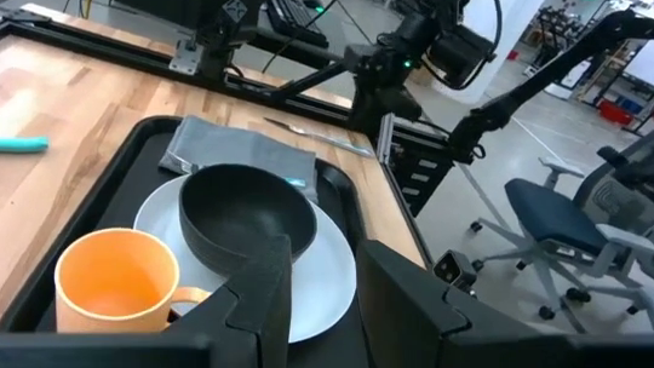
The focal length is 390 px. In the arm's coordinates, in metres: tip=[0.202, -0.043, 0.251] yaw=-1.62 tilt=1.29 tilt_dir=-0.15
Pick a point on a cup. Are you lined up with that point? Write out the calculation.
Cup: at (118, 289)
Where the gripper would land if it went straight down: below the picture
Offset right in the picture ≈ -0.090 m
Offset up in the picture ≈ 0.154 m
Picture right, in the arm's axes = (cos(yaw), sin(yaw)) = (cos(-1.62), sin(-1.62)) = (-0.049, -0.999)
Picture up, in the arm's axes = (-sin(yaw), cos(yaw)) = (0.999, -0.049)
Move = offset right × picture right + offset up × picture up = -0.090 × (-0.049, -0.999) + 0.154 × (0.999, -0.049) = (0.158, 0.082) m
New position = tip + move = (0.202, -0.043) + (0.158, 0.082) = (0.360, 0.039) m
Distance to move = √(0.158² + 0.082²) = 0.178 m
Lined up (within 0.02 m)? 0.178 ≥ 0.02, so no
